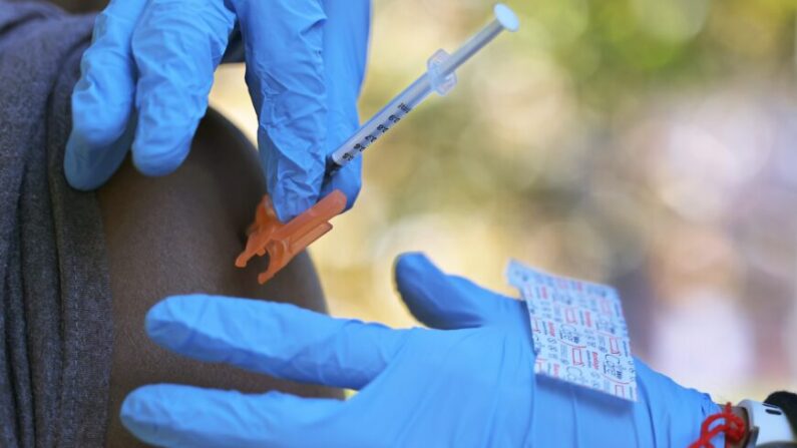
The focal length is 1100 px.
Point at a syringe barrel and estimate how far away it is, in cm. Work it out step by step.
Location: (382, 121)
Edge pixels: (329, 167), (428, 81)
Apparent size = sqrt((428 - 329)**2 + (167 - 81)**2) = 131 px
Actual size ~ 4.6 cm
Distance from the camera = focal length * actual size / apparent size = 1100 * 4.6 / 131 = 38.6 cm
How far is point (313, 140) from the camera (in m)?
0.385
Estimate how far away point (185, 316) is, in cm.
33.7
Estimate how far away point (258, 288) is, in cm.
40.7
